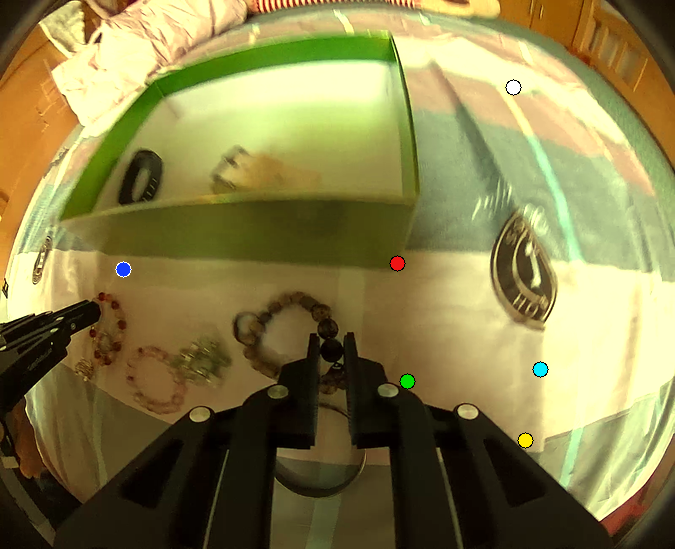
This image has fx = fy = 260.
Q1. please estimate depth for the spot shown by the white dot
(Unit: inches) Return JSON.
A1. {"estimate_in": 9}

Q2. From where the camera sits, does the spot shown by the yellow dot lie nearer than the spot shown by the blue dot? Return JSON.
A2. {"estimate": true}

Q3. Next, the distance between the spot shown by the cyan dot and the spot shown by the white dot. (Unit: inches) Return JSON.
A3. {"estimate_in": 14}

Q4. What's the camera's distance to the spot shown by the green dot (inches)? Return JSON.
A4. {"estimate_in": 5}

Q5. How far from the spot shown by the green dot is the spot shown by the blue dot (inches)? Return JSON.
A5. {"estimate_in": 9}

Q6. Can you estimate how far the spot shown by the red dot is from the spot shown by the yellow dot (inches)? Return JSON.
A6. {"estimate_in": 6}

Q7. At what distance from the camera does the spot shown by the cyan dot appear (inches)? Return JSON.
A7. {"estimate_in": 4}

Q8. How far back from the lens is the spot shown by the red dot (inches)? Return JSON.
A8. {"estimate_in": 6}

